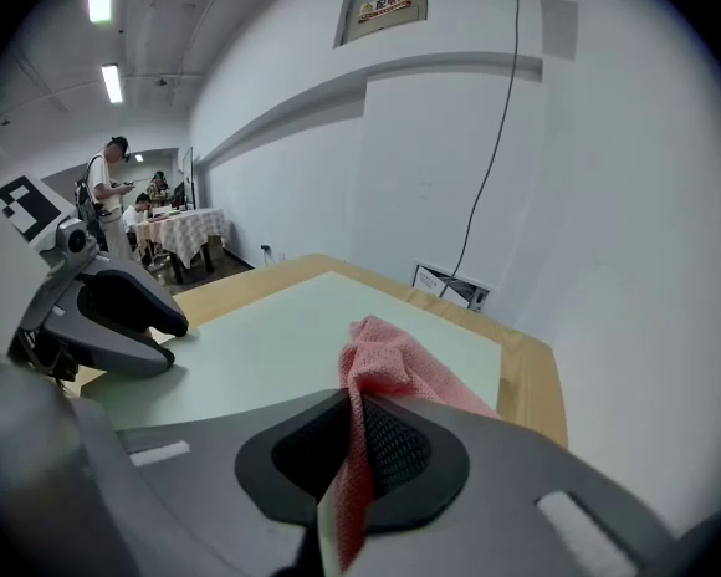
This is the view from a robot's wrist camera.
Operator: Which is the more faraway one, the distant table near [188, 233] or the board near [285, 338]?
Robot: distant table
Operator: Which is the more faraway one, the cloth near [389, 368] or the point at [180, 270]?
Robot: point at [180, 270]
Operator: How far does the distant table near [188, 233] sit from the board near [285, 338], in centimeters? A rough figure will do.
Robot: 207
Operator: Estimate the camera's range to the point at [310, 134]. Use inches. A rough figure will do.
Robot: 38
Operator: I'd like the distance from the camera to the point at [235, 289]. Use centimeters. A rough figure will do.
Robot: 32
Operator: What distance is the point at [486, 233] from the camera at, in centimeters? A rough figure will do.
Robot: 54
